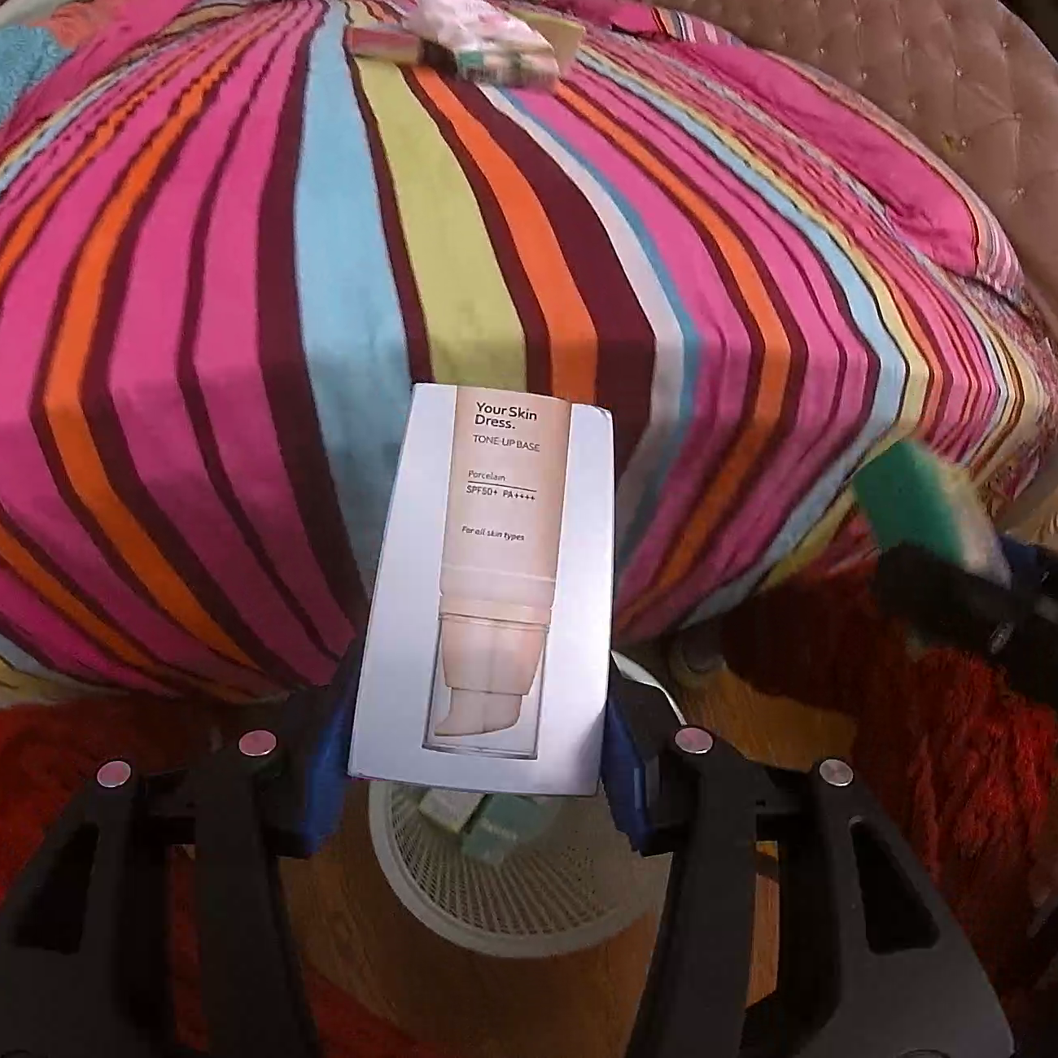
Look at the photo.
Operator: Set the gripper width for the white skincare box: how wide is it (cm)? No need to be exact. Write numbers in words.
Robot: five centimetres
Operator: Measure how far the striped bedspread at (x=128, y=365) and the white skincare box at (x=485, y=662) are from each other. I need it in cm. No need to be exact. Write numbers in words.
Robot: fourteen centimetres
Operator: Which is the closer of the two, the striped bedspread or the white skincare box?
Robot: the white skincare box
